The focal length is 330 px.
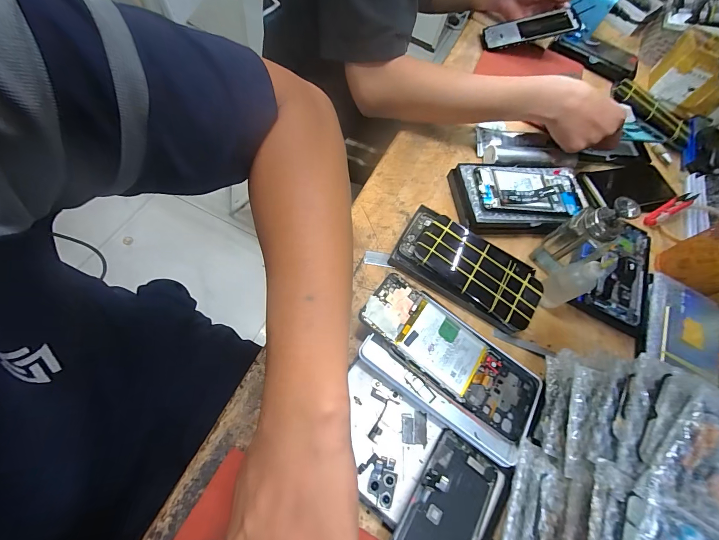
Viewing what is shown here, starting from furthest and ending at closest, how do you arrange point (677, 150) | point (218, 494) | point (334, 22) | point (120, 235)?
point (120, 235) > point (677, 150) > point (334, 22) > point (218, 494)

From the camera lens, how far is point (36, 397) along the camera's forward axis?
364 millimetres

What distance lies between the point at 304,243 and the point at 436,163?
341 mm

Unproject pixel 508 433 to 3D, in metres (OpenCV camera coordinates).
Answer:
(0.150, 0.165, 0.332)

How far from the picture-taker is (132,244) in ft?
3.430

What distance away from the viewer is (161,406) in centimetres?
42.7

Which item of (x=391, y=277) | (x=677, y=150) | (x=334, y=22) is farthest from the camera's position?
(x=677, y=150)

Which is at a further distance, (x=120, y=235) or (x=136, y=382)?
(x=120, y=235)

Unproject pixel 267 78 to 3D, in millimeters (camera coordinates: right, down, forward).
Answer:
(-65, -135, 231)

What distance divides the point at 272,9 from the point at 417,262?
488mm

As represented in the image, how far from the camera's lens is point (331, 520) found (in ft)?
0.661

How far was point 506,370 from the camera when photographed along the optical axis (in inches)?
14.10

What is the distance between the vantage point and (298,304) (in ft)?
0.721

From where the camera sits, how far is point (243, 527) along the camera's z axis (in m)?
0.200

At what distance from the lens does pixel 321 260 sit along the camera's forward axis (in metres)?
0.230

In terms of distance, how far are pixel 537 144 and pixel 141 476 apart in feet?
2.284

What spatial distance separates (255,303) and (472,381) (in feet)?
2.974

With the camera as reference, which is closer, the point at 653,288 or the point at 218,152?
the point at 218,152

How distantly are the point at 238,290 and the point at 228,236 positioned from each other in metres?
0.197

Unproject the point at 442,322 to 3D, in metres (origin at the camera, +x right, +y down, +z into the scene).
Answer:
(0.090, 0.057, 0.355)

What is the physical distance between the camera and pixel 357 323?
0.370 m

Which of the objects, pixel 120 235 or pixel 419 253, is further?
pixel 120 235

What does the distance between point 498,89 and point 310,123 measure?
33.0cm
